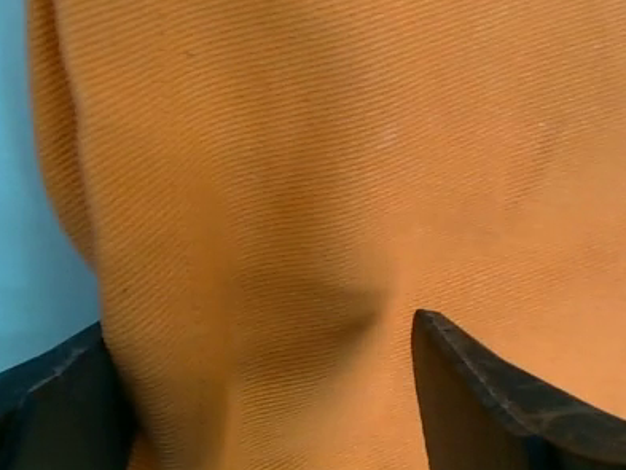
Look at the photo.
Check whether the distance from the camera to the surface at [140, 179] is below 200 mm. Answer: Yes
Give me the direct distance from the surface at [448, 23] to the surface at [351, 74]. Answer: 25 mm
The surface at [187, 141] is how far from the camera? Answer: 116 mm
How long would a straight line from the surface at [502, 305] to the surface at [187, 141] be? Answer: 90 mm
Find out if the surface at [502, 305] is farther than 74 mm from the camera Answer: Yes
What's the camera depth reading for the surface at [91, 459]? Answer: 110 mm
I need to know which is nearer the camera, the surface at [599, 16] or the surface at [351, 74]. Answer: The surface at [351, 74]
Report the depth value at the surface at [448, 23]. Answer: 131 mm
